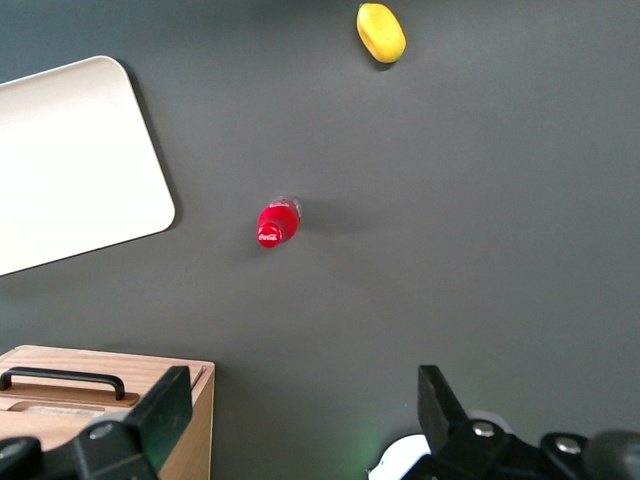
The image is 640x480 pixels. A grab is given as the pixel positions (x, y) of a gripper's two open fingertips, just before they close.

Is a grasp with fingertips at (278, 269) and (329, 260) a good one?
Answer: No

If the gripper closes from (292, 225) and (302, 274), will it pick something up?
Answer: No

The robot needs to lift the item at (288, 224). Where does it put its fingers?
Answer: [[262, 208], [278, 252]]

